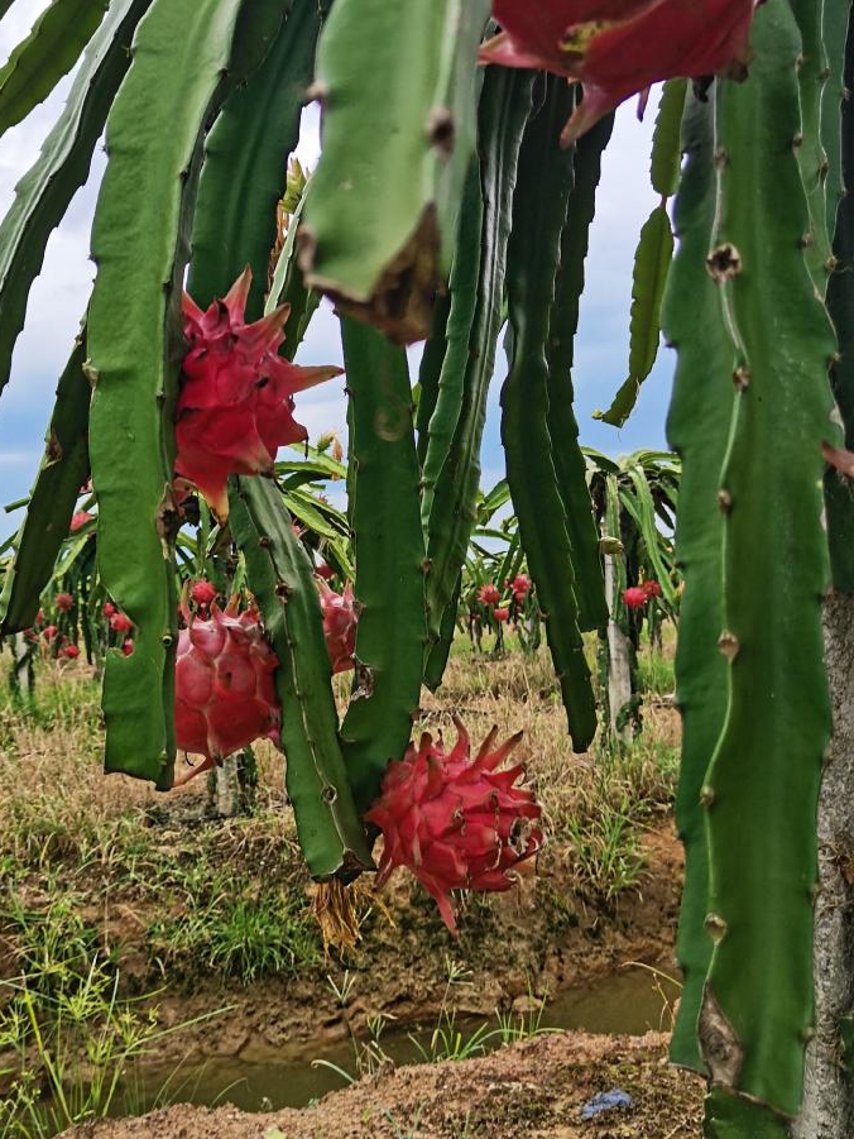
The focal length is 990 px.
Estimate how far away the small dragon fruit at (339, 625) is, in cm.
70.4
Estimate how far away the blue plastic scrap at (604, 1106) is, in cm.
174.2
